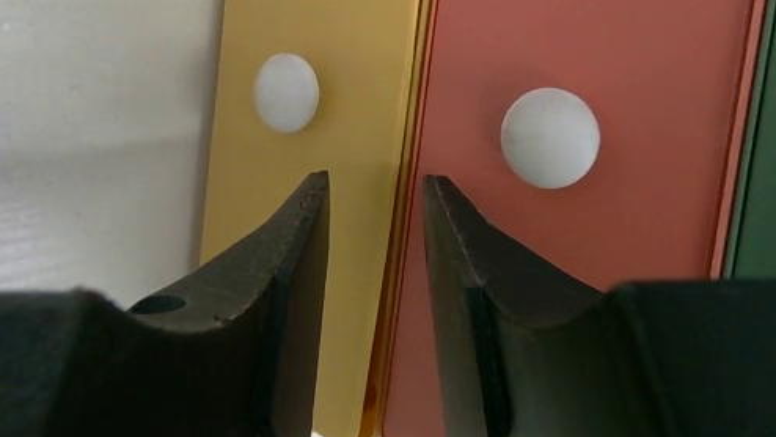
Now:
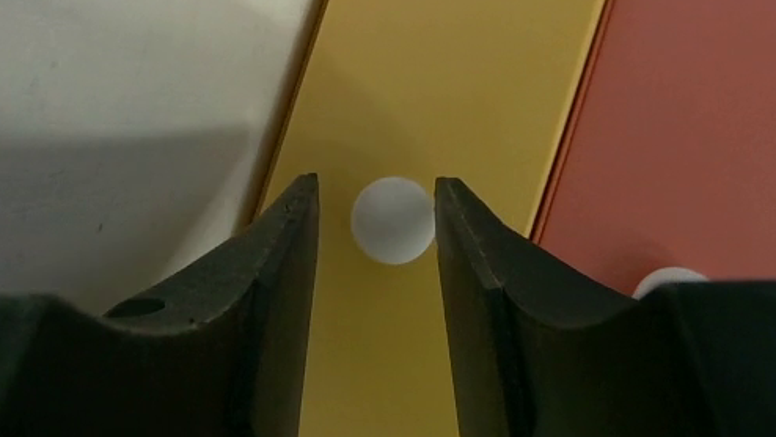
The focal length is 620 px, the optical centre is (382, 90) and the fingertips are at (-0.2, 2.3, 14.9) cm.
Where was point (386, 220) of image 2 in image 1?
[280, 93]
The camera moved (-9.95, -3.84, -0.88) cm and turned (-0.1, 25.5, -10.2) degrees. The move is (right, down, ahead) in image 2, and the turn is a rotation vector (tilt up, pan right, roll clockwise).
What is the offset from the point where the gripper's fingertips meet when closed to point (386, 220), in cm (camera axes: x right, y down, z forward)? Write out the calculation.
Match in image 1: (280, 93)
Lens distortion: small
Corrected for the turn = (280, 93) rotated by (0.1, -25.5, 10.2) degrees = (-46, 42)
Disparity in x = -46 - 386 = -432 px
Pixels from centre = -46 - 382 = -428 px
Depth = (focal length * move right - pixels from centre * move ahead) / disparity = (620 * (-9.95) - (-428) * (-0.88)) / (-432) = (-6169 - 376.64) / (-432) = -6545.64 / (-432) = 15.2 cm
Right of the camera = (x - centre x) * depth / focal length = (386 - 382) * 15.2 / 620 = 0.1 cm
Down from the camera = (y - centre y) * depth / focal length = (220 - 90) * 15.2 / 620 = 3.2 cm
Offset = (right, down, depth) - fingertips = (0.1, 3.2, 15.2) - (-0.2, 2.3, 14.9) = (0.3, 0.9, 0.3) cm
Between the fingers? yes
